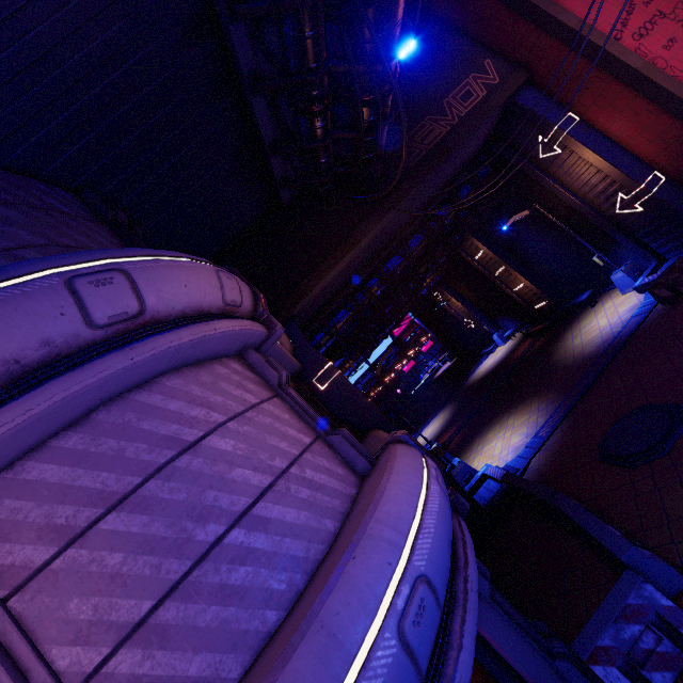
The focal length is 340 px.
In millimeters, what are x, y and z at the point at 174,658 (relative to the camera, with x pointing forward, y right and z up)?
(3059, -1496, -2844)

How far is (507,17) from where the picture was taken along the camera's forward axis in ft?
41.1

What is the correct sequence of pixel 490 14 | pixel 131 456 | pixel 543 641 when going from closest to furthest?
pixel 131 456
pixel 543 641
pixel 490 14

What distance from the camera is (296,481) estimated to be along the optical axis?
14.7ft

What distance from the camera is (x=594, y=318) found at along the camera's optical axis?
16422mm

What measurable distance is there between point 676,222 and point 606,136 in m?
4.14

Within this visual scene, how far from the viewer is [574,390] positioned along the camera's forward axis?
12.6 meters

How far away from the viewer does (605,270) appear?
57.2 ft

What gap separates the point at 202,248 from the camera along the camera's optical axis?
441 inches

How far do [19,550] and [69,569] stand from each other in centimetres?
49

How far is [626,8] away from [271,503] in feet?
60.7

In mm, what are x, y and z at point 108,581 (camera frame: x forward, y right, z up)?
(3189, -2178, -2238)

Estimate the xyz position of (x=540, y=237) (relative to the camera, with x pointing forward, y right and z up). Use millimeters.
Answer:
(18875, 11001, 5751)

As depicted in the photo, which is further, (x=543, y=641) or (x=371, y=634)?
(x=543, y=641)

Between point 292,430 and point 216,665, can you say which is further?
point 292,430

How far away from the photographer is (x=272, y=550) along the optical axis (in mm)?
3736

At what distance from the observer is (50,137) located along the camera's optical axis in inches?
237

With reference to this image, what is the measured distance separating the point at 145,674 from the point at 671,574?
7294 millimetres

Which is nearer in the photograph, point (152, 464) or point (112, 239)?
point (152, 464)

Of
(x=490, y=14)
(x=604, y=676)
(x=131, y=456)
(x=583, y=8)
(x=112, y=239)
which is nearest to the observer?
(x=131, y=456)

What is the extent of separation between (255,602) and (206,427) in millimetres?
1949

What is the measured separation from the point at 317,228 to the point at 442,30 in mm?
10412

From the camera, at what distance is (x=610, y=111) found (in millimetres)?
12391
